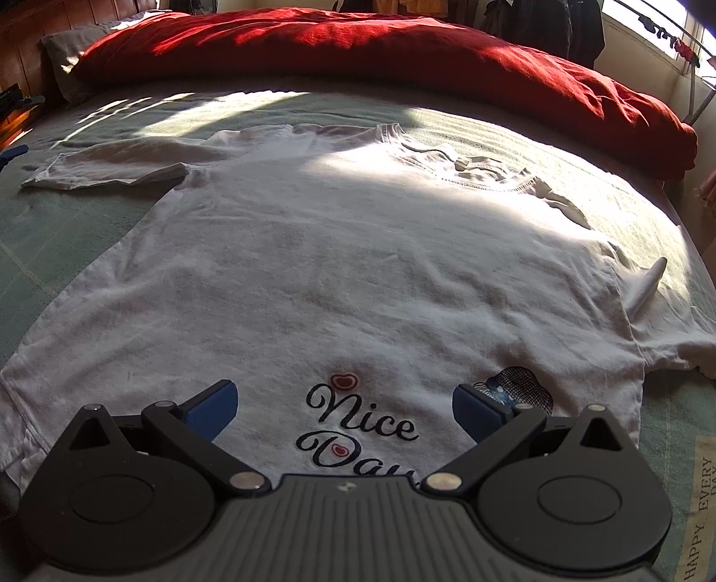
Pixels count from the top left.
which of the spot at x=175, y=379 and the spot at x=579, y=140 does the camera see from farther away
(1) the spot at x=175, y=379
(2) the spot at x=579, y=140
(2)
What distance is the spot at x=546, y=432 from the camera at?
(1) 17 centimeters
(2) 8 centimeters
(2)
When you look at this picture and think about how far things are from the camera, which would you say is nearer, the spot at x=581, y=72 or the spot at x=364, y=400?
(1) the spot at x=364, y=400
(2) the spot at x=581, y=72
(1)
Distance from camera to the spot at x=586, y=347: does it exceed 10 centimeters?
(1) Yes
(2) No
(1)
